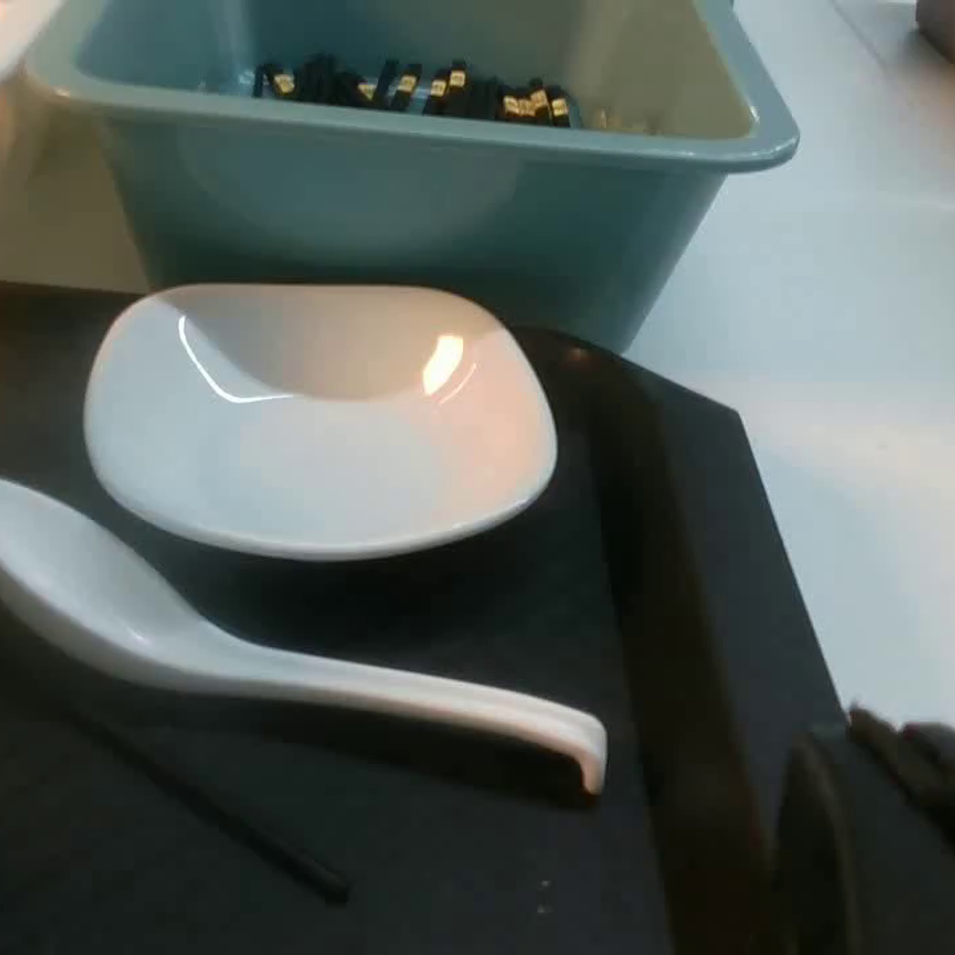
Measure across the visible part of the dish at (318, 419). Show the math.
Actual size ≈ 12.4 cm
Opposite edges: (85, 423), (552, 423)
Size in pixels = 552 - 85 = 467 px
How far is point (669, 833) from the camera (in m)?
0.25
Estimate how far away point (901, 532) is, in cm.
37.7
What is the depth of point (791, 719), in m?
0.26
